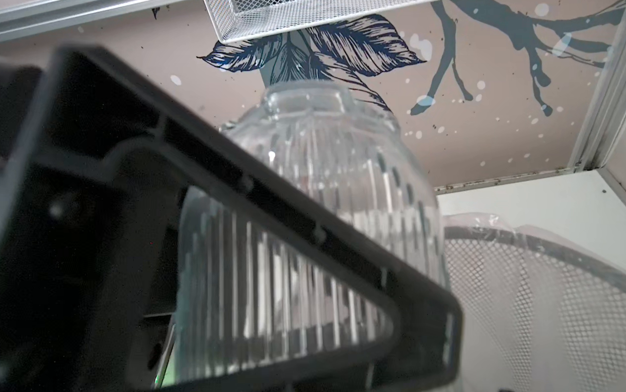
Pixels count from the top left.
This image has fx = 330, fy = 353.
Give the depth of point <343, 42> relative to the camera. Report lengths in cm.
49.9 cm or so.
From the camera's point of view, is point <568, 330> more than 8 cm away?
Yes
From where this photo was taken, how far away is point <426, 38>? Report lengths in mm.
It's roughly 489 mm from the lens.
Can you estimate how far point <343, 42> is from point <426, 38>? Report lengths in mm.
The distance is about 120 mm.
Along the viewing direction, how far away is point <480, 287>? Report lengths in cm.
It's roughly 21.4 cm from the lens.
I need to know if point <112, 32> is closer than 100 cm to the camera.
Yes
